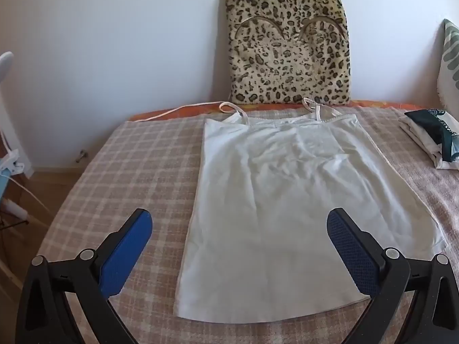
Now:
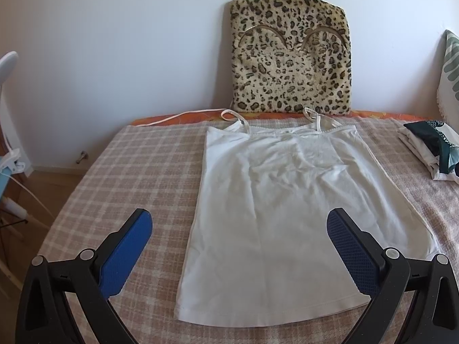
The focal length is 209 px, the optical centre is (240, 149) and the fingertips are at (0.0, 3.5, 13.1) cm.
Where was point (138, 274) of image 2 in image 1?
[137, 270]
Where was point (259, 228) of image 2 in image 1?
[260, 220]
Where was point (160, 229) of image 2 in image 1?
[158, 223]
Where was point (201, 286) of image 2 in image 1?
[201, 281]
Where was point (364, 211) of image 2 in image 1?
[367, 201]
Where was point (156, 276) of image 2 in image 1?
[155, 272]
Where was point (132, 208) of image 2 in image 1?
[131, 204]
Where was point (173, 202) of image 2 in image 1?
[171, 195]
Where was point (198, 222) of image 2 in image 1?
[196, 216]
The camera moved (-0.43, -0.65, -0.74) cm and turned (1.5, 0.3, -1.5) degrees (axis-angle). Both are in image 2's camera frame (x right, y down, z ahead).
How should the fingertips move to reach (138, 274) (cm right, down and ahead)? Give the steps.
In image 1: (137, 270)
Lens distortion: too large to triangulate
Depth by eye ≈ 21.1 cm
Right of the camera ≈ -13.2 cm
Down from the camera ≈ 16.3 cm
Offset = (right, down, depth) - fingertips = (-13.2, 16.3, 21.1) - (0.0, 3.5, 13.1) = (-13.2, 12.8, 8.0) cm
If I closed now, would that point be between the fingertips? no
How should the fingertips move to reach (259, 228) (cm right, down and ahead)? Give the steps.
In image 1: (260, 220)
Lens distortion: small
Corrected for the turn = (260, 220) rotated by (-1.5, -0.3, 1.5) degrees = (257, 227)
Parallax in x = 257 - 259 = -2 px, too small to triangulate
Depth by eye ≈ 26.8 cm
Right of the camera ≈ 2.7 cm
Down from the camera ≈ 10.8 cm
Offset = (right, down, depth) - fingertips = (2.7, 10.8, 26.8) - (0.0, 3.5, 13.1) = (2.7, 7.3, 13.7) cm
If I closed now, would that point be between the fingertips? no
